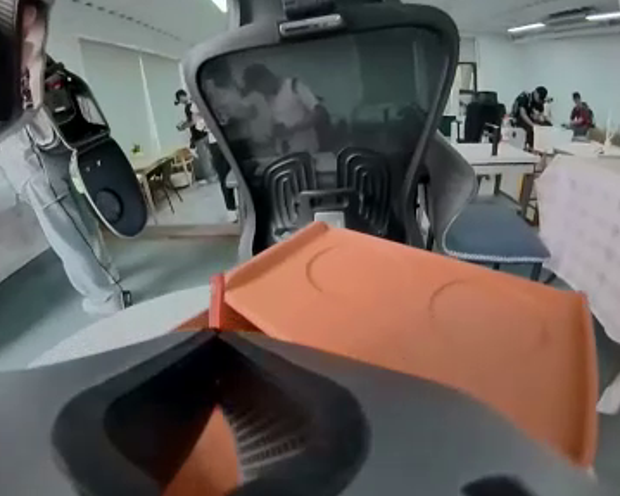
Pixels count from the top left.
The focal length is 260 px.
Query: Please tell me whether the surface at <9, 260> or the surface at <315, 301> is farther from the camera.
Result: surface at <9, 260>
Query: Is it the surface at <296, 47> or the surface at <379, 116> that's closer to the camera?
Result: surface at <296, 47>
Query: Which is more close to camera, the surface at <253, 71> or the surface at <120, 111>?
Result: surface at <253, 71>
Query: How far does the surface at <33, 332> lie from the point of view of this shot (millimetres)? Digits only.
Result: 1018
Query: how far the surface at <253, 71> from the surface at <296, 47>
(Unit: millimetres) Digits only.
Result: 91
